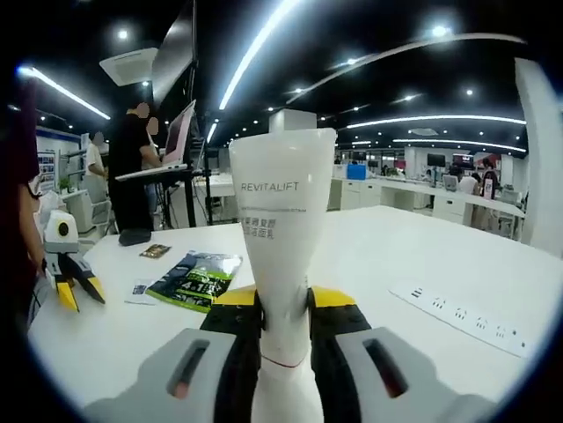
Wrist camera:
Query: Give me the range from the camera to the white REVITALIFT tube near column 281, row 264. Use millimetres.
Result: About 85 mm.
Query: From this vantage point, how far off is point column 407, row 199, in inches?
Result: About 98.4 in.
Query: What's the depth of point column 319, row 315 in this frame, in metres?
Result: About 0.077 m.
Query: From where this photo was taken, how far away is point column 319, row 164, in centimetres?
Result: About 8.1 cm.
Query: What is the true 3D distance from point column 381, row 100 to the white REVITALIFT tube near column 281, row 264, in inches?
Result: About 190.1 in.
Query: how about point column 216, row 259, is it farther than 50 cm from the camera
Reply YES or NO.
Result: NO.
